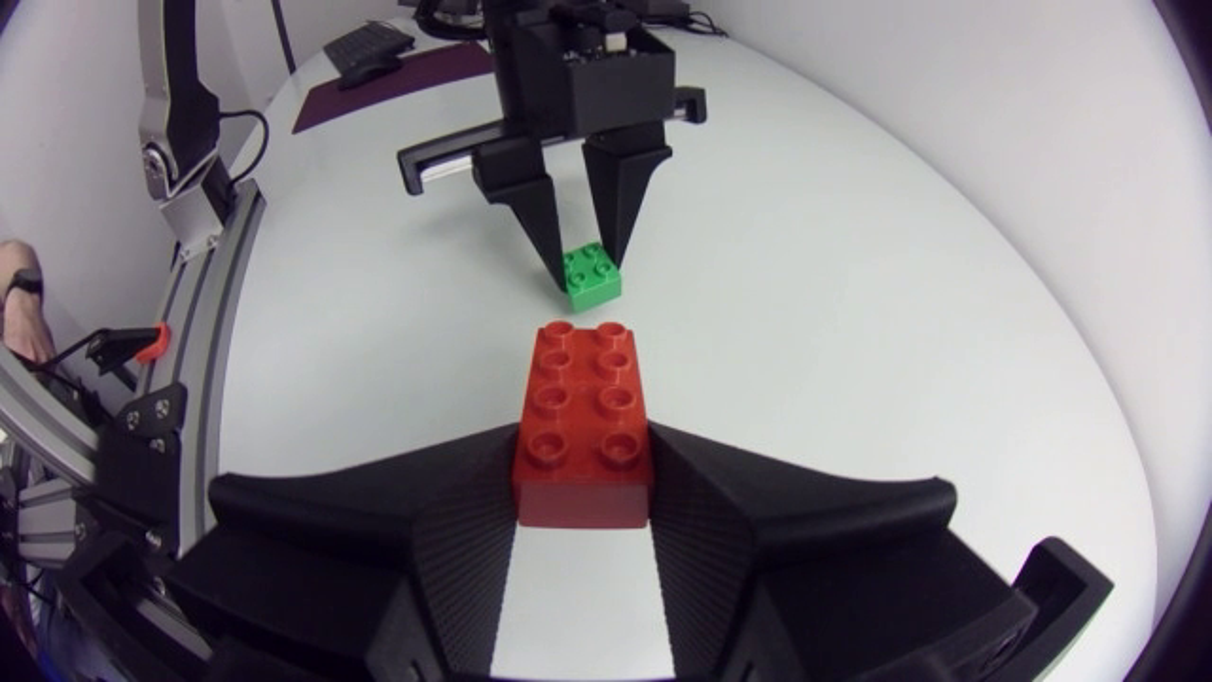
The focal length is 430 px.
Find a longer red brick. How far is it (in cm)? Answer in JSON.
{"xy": [582, 421], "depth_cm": 10.9}
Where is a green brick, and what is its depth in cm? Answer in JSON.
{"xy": [591, 279], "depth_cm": 24.4}
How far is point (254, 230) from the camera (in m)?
0.340
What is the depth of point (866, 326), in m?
0.280
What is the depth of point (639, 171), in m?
0.208
